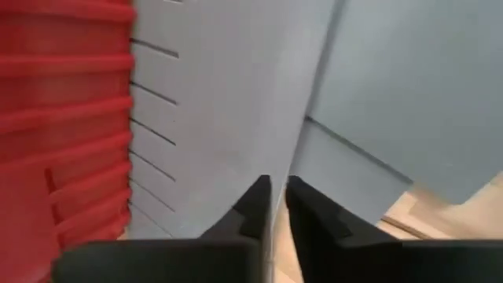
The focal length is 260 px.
Operator: Move the jaws to point at the grey sheet seen at (235,93): how far each way (inches)?
Robot: 0.9 to the left, 1.2 up
Operator: I need the approach-axis distance from the fingertips to the grey sheet seen at (235,93). In inches, please.
Robot: 2.0
